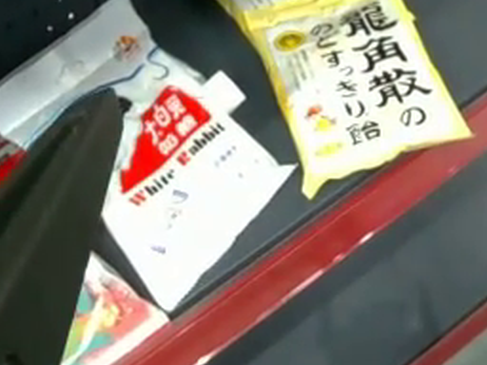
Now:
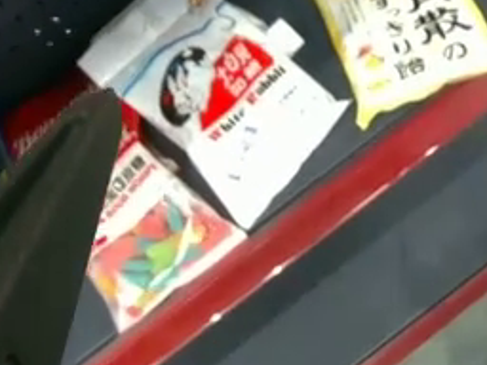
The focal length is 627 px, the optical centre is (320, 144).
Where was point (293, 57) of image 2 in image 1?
[233, 115]
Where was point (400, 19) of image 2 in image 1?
[353, 79]
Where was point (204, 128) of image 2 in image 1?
[125, 189]
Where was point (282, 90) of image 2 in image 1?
[219, 150]
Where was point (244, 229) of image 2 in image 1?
[166, 311]
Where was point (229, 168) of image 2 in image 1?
[152, 238]
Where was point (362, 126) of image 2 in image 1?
[308, 195]
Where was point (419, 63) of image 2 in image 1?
[374, 128]
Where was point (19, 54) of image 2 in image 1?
out of view
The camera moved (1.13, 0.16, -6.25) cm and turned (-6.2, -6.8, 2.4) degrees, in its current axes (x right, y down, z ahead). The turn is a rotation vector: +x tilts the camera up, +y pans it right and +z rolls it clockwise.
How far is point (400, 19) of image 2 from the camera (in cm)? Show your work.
Same point in image 1: (353, 79)
Lens distortion: small
Corrected for the turn = (353, 79) rotated by (6.2, 6.8, -2.4) degrees = (425, 5)
Parallax in x = 425 - 400 = 25 px
Pixels from centre = 425 - 320 = 105 px
Depth = (focal length × move right - pixels from centre × move ahead) / parallax = (627 × 1.13 - 105 × (-6.25)) / 25 = (708.51 - (-656.25)) / 25 = 1364.76 / 25 = 54.6 cm
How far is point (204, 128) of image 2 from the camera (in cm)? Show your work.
Same point in image 1: (125, 189)
Lens distortion: small
Corrected for the turn = (125, 189) rotated by (6.2, 6.8, -2.4) degrees = (205, 127)
Parallax in x = 205 - 204 = 1 px, too small to triangulate
Depth ≈ 52.7 cm
